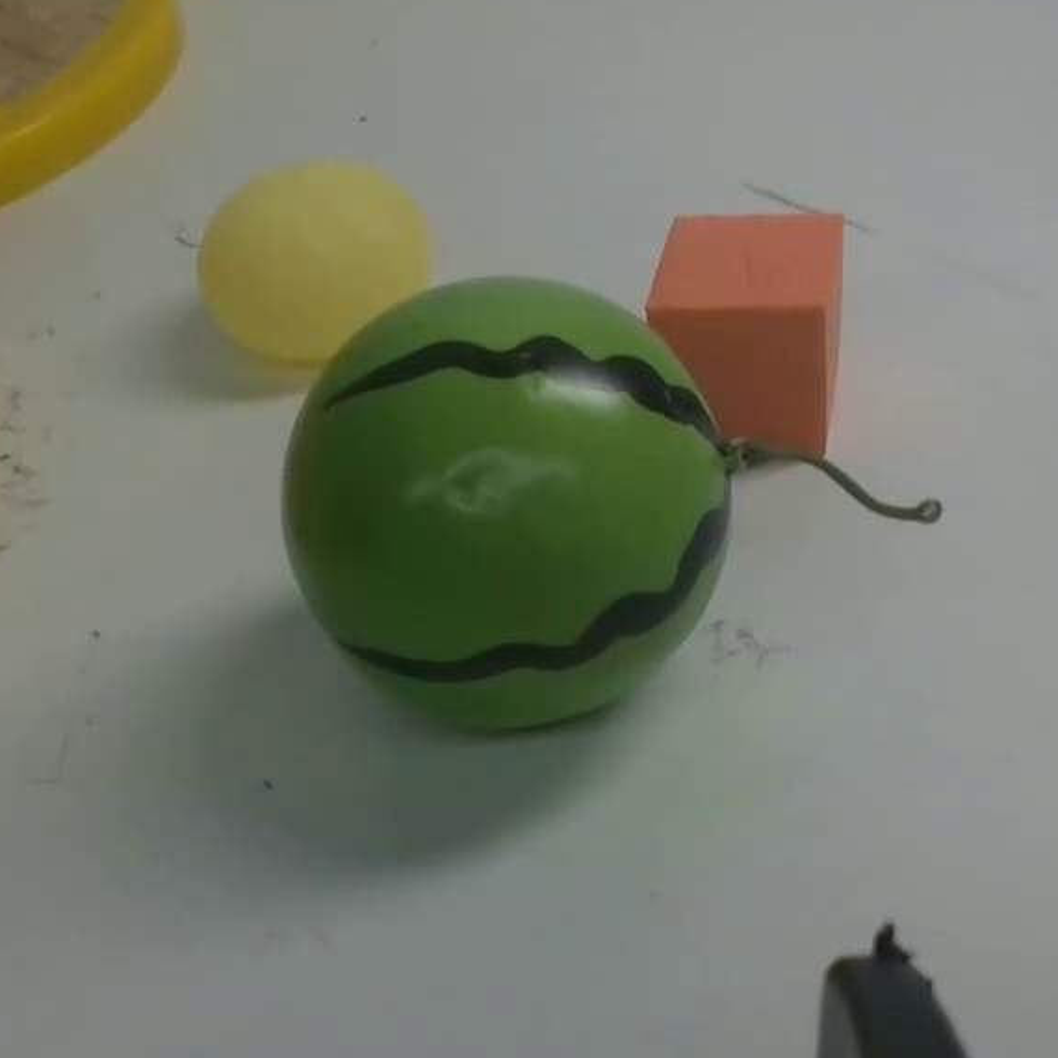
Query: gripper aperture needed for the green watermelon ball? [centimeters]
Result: About 7.3 centimetres across.
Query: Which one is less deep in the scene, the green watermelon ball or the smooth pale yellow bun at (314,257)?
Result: The green watermelon ball is in front.
